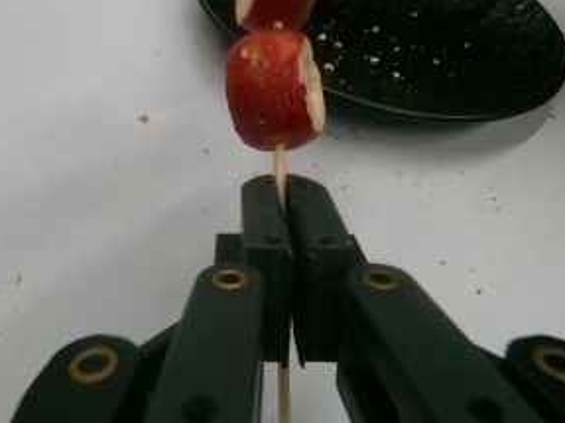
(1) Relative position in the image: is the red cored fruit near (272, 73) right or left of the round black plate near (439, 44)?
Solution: left
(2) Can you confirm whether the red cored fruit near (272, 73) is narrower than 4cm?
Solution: yes
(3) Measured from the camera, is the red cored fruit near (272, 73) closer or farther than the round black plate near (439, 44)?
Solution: closer
